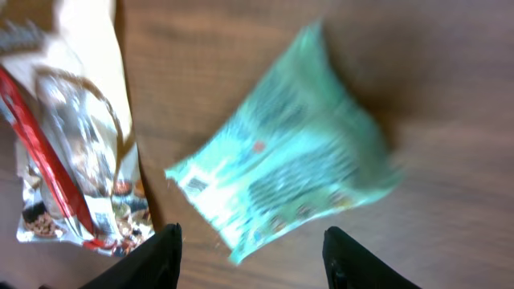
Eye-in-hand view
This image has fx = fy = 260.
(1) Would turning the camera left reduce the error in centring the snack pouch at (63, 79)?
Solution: Yes.
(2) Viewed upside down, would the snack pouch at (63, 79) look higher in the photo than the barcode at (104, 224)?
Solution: No.
